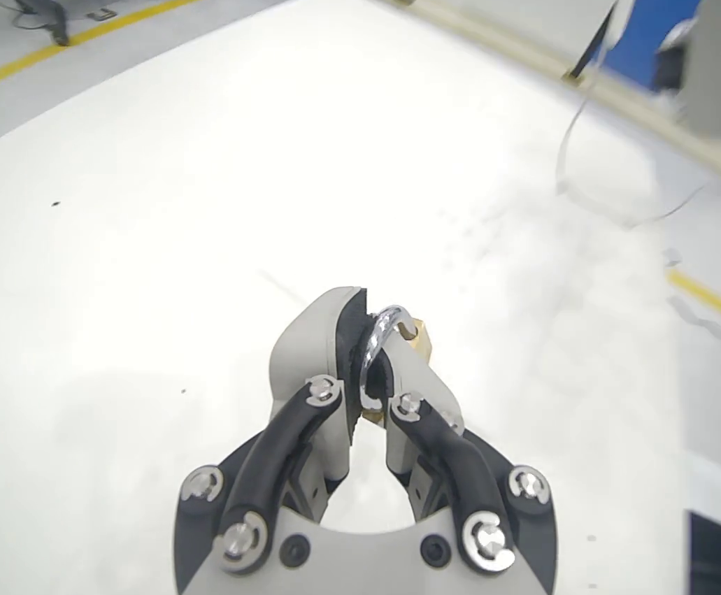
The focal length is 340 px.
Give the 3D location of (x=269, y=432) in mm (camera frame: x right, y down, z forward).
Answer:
(-21, 31, 76)

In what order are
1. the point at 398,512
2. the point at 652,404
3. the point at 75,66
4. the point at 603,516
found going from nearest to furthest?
the point at 398,512, the point at 603,516, the point at 652,404, the point at 75,66

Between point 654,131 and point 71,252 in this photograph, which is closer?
point 71,252

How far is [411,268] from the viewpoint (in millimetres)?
262

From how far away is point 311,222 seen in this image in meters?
0.266

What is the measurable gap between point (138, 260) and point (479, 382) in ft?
0.789

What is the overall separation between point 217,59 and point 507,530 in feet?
1.481

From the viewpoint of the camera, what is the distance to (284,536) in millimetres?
59

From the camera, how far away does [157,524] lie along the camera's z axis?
150mm

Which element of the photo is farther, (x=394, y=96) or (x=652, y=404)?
(x=394, y=96)

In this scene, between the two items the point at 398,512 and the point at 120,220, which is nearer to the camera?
the point at 398,512

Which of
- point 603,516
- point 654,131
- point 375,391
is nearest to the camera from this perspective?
point 375,391

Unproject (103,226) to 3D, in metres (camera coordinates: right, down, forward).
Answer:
(-0.172, -0.047, 0.226)

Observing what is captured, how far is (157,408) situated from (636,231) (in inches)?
19.72

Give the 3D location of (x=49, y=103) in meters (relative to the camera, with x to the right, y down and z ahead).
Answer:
(-1.219, -0.763, 1.289)

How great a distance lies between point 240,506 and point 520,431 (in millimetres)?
207

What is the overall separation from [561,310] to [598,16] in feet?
9.460

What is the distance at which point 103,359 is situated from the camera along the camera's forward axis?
0.600 feet

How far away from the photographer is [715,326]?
1.312 metres

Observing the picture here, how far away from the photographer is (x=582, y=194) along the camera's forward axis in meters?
0.385

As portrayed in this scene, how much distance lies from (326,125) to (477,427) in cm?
30.2

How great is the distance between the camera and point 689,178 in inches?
79.65

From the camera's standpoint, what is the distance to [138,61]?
1.536m
